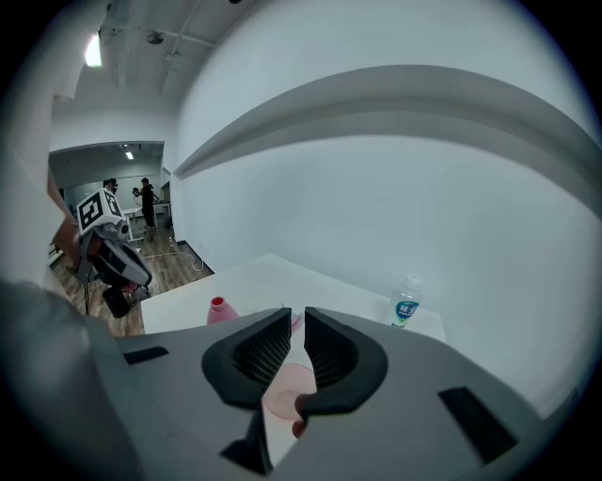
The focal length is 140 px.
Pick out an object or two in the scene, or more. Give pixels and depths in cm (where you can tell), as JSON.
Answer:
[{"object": "translucent pink cup", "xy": [281, 399]}, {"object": "small water bottle", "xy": [404, 305]}, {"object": "pink bottle-shaped container", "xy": [218, 311], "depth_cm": 19.9}]

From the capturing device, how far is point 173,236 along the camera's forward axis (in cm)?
297.5

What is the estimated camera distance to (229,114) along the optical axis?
62.9 cm

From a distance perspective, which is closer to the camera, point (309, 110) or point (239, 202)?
point (309, 110)

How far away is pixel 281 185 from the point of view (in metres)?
0.682

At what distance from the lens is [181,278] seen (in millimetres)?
1552

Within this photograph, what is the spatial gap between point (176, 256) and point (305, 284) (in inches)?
105.85

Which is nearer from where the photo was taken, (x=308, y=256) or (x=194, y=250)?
(x=308, y=256)

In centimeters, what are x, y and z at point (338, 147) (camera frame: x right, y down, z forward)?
(14.7, -34.6, 47.9)

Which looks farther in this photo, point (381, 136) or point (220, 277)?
point (220, 277)

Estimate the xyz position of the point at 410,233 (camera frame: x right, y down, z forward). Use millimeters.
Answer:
(358, -18, 391)

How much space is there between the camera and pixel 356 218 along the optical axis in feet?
1.624

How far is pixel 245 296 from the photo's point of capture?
42.6 centimetres

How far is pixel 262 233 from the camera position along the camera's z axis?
0.841 m

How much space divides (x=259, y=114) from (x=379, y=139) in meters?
0.561

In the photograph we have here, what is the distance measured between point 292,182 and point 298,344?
2.031ft

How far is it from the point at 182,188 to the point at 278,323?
3204mm

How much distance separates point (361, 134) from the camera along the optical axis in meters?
0.416
